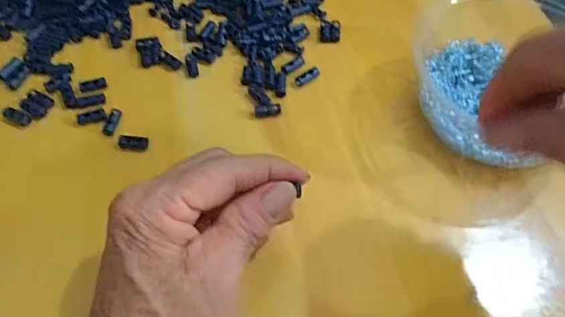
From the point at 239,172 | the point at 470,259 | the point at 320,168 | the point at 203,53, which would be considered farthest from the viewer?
the point at 203,53

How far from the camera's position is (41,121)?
297 millimetres

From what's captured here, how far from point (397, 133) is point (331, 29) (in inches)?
3.96

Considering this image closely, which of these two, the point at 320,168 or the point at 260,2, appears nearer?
the point at 320,168

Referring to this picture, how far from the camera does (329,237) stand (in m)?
0.266

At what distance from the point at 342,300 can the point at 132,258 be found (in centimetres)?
12.0

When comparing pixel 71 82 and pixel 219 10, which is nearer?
pixel 71 82

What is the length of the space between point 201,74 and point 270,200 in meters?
0.151

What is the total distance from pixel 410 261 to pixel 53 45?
290 mm

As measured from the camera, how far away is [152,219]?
7.32 inches

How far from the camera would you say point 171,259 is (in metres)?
0.187

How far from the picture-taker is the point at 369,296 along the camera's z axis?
0.250 m

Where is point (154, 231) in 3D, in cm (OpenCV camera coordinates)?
(-5.3, 3.0, 18.6)

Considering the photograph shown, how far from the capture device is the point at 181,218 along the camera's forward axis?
193 millimetres

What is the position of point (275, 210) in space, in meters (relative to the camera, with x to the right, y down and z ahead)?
(-0.003, 0.025, 0.211)

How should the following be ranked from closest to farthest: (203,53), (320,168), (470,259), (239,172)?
(239,172), (470,259), (320,168), (203,53)

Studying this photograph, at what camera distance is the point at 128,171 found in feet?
0.928

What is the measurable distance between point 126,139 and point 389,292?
187 millimetres

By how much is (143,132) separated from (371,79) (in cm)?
16.7

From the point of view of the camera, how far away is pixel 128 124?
0.299 metres

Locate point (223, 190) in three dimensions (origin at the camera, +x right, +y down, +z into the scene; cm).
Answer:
(-2.7, 1.5, 20.3)

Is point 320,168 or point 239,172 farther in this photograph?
point 320,168

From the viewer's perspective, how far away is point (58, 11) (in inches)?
13.50
